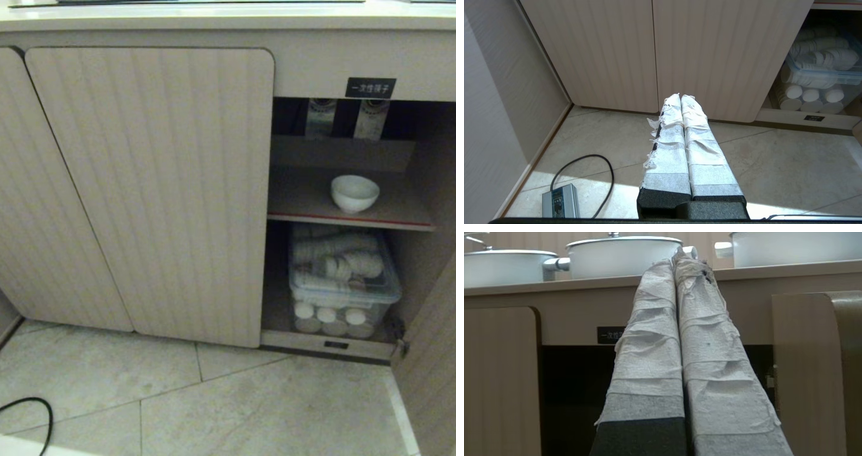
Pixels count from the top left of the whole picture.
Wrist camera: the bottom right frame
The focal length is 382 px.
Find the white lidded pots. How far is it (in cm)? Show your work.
Pixel: (623, 255)
Endpoints: (566, 248), (680, 240)
Apparent size = sqrt((680 - 566)^2 + (248 - 240)^2) = 114 px
True size: about 30.2 cm
Depth = focal length * true size / apparent size = 382 * 30.2 / 114 = 101.2 cm
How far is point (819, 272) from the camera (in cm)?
52.9
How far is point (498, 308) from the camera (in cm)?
71.4
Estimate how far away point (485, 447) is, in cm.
72.1
